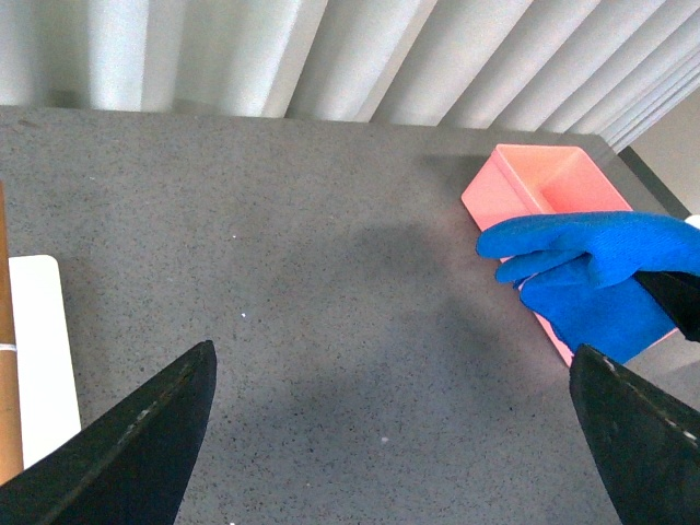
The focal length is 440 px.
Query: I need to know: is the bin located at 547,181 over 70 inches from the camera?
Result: No
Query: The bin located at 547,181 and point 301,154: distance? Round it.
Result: 17 inches
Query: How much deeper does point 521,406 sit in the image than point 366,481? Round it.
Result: 5 inches
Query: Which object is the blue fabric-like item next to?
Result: The blue item is next to the pink box.
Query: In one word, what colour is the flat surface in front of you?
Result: Grey
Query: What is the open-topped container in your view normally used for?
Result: Holding or storing things
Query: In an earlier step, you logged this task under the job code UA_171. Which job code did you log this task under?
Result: UA_171
